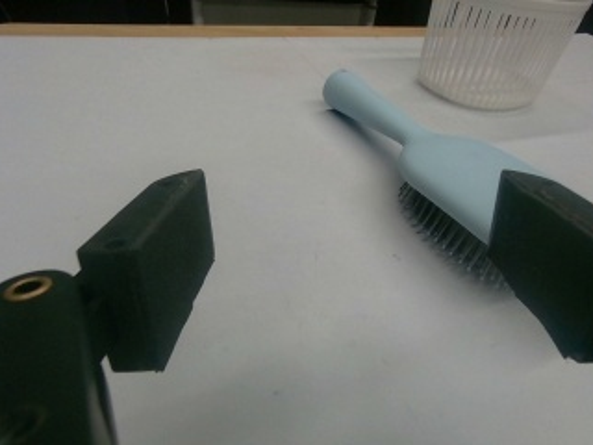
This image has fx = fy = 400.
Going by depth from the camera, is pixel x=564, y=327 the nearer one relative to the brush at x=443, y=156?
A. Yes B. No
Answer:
A
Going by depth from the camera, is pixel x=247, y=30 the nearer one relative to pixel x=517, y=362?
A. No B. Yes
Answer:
A
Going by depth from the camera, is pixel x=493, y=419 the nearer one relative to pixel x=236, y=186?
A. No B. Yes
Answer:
B
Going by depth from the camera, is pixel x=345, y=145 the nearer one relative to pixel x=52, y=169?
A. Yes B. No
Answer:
B
